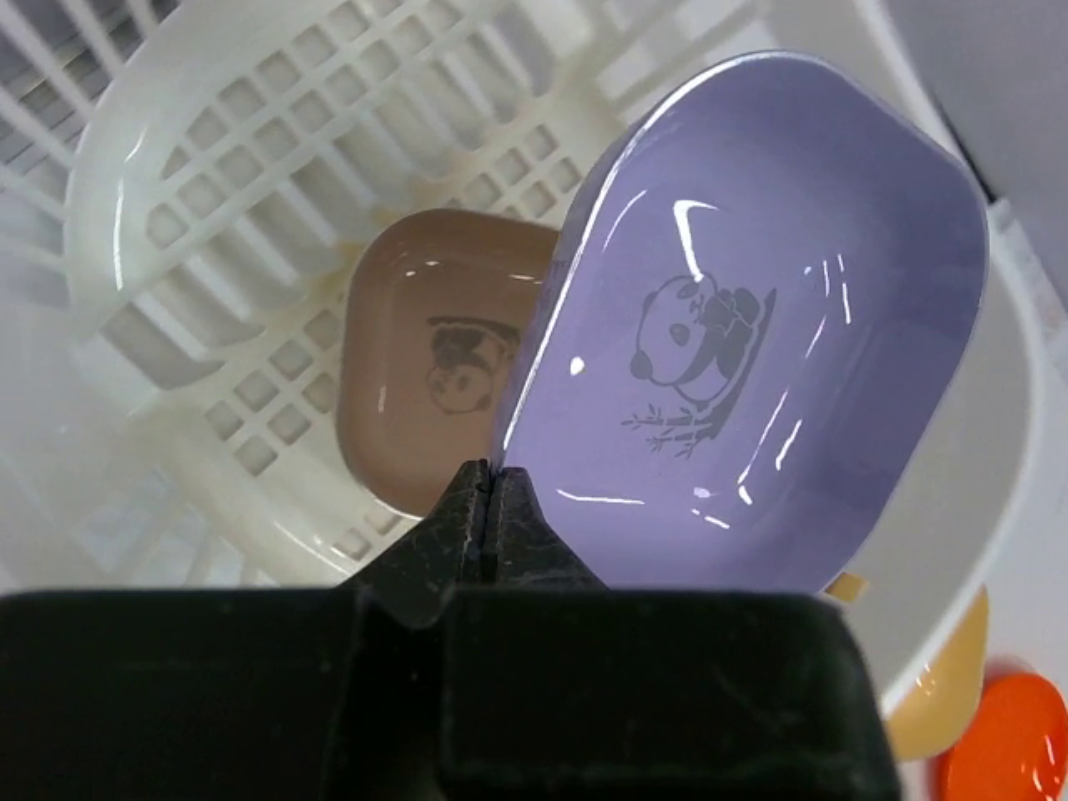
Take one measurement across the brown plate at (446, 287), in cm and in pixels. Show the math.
Physical span ≈ 13.8 cm
Edges: (378, 495), (469, 213)
Apparent span = √((469 − 378)² + (495 − 213)²) = 296 px
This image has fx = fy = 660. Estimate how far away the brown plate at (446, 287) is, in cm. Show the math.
Depth = focal length × physical span ÷ apparent span = 660 × 13.8 ÷ 296 = 30.8 cm
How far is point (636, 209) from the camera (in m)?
0.183
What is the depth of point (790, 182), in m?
0.186
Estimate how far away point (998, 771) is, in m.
0.531
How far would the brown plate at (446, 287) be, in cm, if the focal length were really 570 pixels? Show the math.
Depth = focal length × physical span ÷ apparent span = 570 × 13.8 ÷ 296 = 26.6 cm
